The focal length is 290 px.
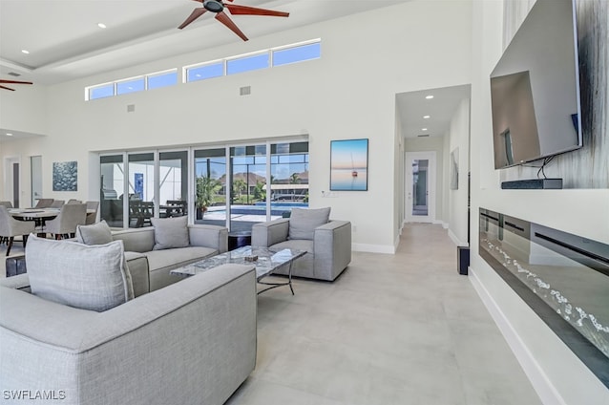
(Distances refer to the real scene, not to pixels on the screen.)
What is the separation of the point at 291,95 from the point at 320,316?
4607 mm

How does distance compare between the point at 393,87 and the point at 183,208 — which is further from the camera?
the point at 183,208

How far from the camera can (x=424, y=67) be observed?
4910mm

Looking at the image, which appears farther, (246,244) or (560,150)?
(246,244)

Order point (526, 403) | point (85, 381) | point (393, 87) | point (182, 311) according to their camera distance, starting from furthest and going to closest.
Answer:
point (393, 87) > point (526, 403) > point (182, 311) > point (85, 381)

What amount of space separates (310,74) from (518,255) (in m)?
4.86

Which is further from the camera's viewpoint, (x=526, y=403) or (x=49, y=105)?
(x=49, y=105)

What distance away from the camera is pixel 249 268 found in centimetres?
165

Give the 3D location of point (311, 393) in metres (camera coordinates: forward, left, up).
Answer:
(1.63, -0.04, -1.05)

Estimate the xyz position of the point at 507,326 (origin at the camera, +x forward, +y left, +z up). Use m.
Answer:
(2.23, -1.54, -0.94)

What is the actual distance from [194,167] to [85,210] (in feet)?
8.11

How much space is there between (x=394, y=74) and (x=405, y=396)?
4.89 meters

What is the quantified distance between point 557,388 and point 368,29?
217 inches

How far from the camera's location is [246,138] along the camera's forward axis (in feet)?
21.0

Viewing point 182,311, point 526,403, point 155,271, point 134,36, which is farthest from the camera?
point 134,36

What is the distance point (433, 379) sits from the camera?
1754 millimetres

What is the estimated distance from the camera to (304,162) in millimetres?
6070

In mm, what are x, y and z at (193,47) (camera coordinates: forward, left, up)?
(6706, 2532, 3531)

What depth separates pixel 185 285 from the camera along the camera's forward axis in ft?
4.30

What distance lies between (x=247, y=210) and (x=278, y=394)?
5.42 metres

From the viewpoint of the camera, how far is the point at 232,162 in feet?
22.9

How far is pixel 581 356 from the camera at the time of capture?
1.31m

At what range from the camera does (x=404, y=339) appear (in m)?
2.20
